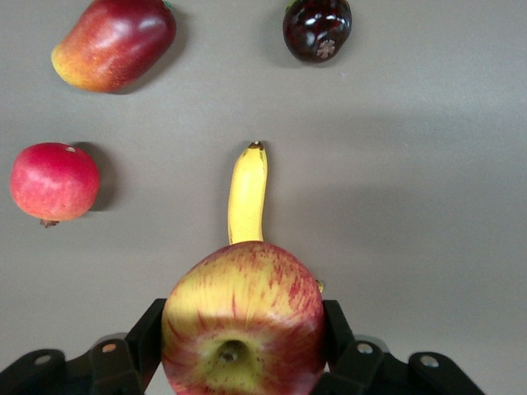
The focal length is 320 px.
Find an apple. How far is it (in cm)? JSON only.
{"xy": [242, 321], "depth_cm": 11.6}
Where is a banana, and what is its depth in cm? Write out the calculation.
Position in the image: (249, 172)
Opposite edges: (229, 191), (264, 193)
Size in the image = √((264 − 229)² + (193 − 191)²) = 35 px
Real size ≈ 3.6 cm
Depth = focal length × real size ÷ size in the image = 320 × 3.6 ÷ 35 = 32.9 cm
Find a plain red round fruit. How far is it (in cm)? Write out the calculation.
Position in the image: (53, 185)
Opposite edges: (43, 143), (65, 219)
Size in the image = √((65 − 43)² + (219 − 143)²) = 79 px
Real size ≈ 7.5 cm
Depth = focal length × real size ÷ size in the image = 320 × 7.5 ÷ 79 = 30.4 cm
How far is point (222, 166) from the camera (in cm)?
35.5
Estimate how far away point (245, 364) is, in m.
0.123
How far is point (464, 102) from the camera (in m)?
0.330
